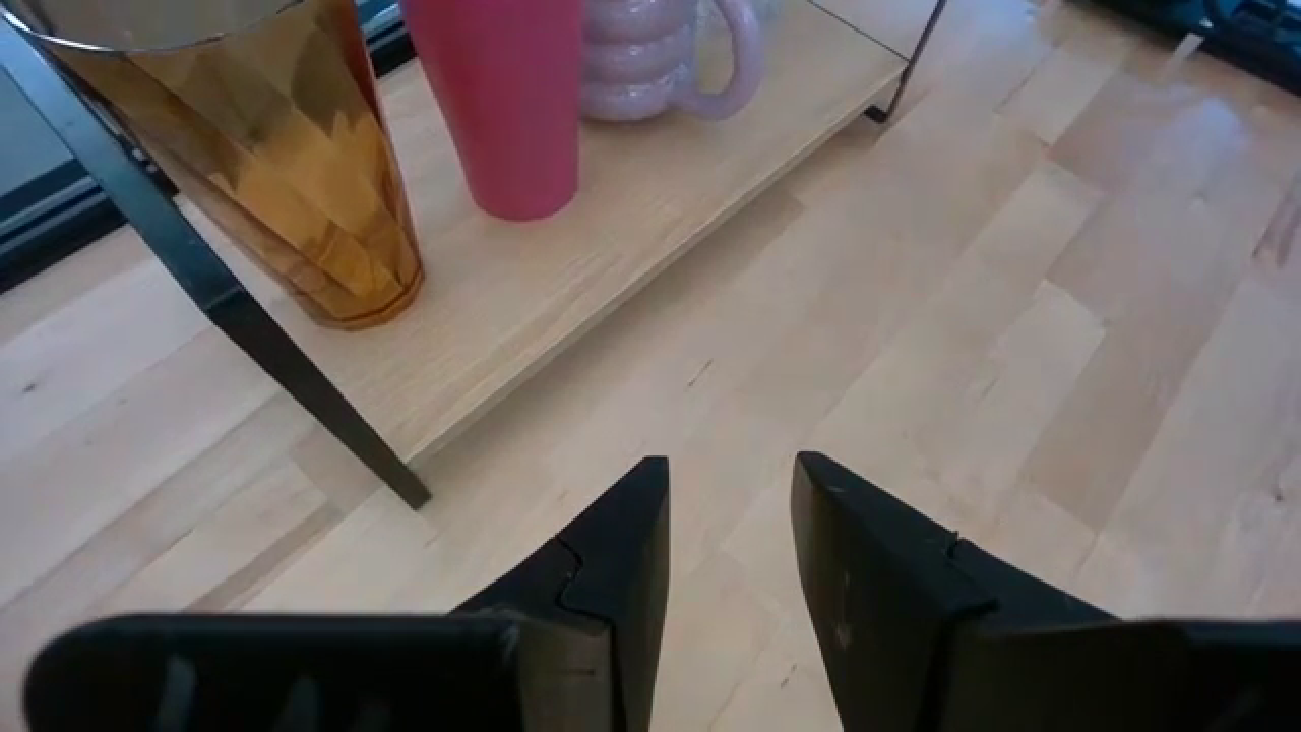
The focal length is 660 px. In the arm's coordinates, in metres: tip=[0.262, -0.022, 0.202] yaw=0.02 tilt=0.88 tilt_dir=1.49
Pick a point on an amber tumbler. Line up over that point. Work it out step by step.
Amber tumbler: at (232, 80)
Spot straight below the gripper: (623, 655)
Offset right in the image ≈ -0.127 m
Offset up in the image ≈ 0.123 m
Image right, in the arm's axes = (cos(yaw), sin(yaw)) = (cos(0.02), sin(0.02)) = (1.000, 0.020)
Image up, in the arm's axes = (-sin(yaw), cos(yaw)) = (-0.020, 1.000)
Move = offset right * image right + offset up * image up = -0.127 * (1.000, 0.020) + 0.123 * (-0.020, 1.000) = (-0.129, 0.120) m
Target = tip + move = (0.262, -0.022) + (-0.129, 0.120) = (0.133, 0.098) m
Length of the move = sqrt((-0.129)^2 + 0.120^2) = 0.176 m
Already lined up (within 0.02 m)? 0.176 >= 0.02, so no
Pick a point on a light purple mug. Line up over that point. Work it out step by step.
Light purple mug: at (631, 78)
Spot straight below the gripper: (623, 655)
Offset right in the image ≈ -0.010 m
Offset up in the image ≈ 0.268 m
Image right, in the arm's axes = (cos(yaw), sin(yaw)) = (cos(0.02), sin(0.02)) = (1.000, 0.020)
Image up, in the arm's axes = (-sin(yaw), cos(yaw)) = (-0.020, 1.000)
Move = offset right * image right + offset up * image up = -0.010 * (1.000, 0.020) + 0.268 * (-0.020, 1.000) = (-0.015, 0.268) m
Target = tip + move = (0.262, -0.022) + (-0.015, 0.268) = (0.247, 0.246) m
Length of the move = sqrt((-0.015)^2 + 0.268^2) = 0.268 m
Already lined up (within 0.02 m)? 0.268 >= 0.02, so no
